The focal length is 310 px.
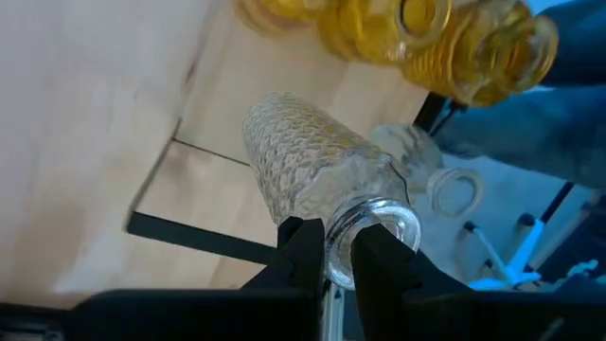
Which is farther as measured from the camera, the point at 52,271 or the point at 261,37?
the point at 52,271

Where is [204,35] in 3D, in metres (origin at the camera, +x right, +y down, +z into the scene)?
(-0.088, -0.120, 0.265)

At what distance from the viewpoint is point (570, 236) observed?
179.4 centimetres

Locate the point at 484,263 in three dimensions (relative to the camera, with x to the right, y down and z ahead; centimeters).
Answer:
(98.5, 49.6, 167.5)

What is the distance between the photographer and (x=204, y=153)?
0.304 m

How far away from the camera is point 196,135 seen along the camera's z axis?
250 mm

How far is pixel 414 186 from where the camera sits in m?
0.238

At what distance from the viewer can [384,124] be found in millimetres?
292

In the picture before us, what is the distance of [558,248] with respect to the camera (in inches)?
70.97

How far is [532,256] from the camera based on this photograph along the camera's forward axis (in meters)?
1.777

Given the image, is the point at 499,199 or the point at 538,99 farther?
the point at 499,199

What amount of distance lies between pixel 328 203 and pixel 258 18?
182 mm

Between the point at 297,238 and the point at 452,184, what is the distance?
15.2cm

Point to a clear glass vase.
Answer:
(317, 174)

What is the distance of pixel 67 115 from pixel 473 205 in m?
0.333

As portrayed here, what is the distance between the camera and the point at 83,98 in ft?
0.854

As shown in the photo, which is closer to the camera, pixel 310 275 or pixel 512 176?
pixel 310 275

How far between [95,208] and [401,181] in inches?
12.09
